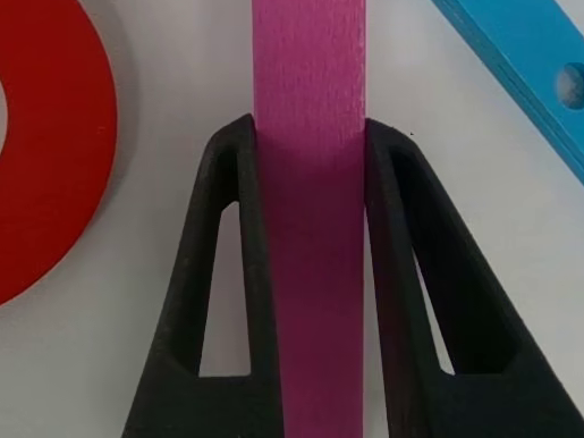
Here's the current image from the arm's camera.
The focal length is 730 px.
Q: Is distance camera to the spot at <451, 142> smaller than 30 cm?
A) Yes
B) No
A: A
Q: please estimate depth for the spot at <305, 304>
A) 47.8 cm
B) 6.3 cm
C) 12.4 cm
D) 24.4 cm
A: C
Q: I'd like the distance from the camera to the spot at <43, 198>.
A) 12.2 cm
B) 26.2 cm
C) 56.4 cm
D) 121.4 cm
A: A
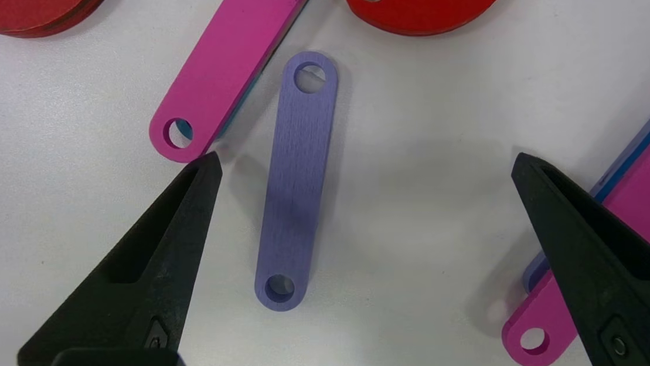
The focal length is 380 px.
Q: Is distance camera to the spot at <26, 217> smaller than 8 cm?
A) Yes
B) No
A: B
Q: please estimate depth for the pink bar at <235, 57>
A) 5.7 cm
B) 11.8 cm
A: B
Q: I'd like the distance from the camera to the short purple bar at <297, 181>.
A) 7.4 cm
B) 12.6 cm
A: B
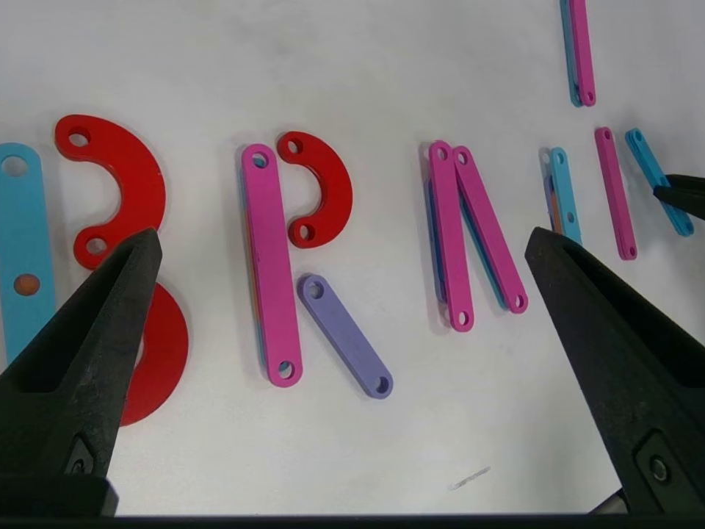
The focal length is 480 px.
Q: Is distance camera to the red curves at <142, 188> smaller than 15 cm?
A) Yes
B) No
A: B
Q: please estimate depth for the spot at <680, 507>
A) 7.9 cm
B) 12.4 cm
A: A
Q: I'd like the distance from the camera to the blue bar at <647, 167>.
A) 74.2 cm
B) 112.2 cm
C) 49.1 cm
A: C
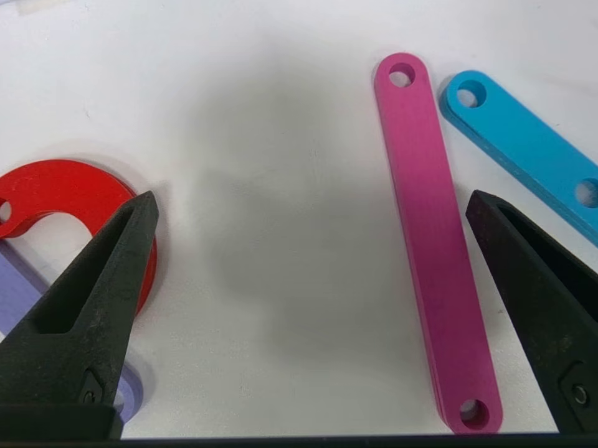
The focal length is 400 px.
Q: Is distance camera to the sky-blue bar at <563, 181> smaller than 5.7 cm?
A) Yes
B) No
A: B
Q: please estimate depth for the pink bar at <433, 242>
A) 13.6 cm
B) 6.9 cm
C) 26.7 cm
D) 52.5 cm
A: A
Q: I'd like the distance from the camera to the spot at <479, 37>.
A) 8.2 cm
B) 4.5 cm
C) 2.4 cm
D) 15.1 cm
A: D
